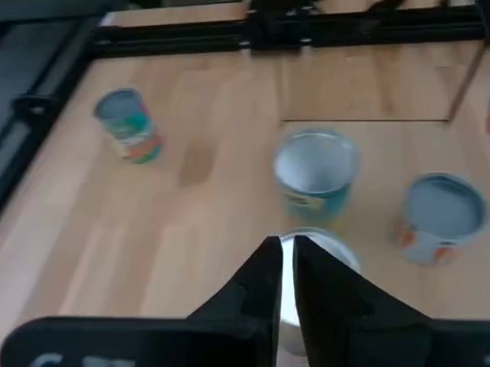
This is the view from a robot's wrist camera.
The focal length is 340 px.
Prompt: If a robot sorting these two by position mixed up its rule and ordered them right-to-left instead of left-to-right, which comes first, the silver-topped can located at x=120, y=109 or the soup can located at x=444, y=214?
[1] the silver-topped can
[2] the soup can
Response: 2

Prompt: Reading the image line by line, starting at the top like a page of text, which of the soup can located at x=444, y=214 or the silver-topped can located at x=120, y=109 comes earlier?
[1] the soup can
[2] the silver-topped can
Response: 2

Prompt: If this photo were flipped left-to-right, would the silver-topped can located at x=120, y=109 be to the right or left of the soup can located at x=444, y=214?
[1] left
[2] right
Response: 2

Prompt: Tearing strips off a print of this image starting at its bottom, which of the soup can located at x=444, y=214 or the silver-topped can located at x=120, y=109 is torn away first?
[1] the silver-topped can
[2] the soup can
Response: 2

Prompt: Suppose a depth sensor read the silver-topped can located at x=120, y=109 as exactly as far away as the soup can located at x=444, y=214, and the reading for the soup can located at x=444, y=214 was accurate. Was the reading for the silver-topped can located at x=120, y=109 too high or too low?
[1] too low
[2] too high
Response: 1

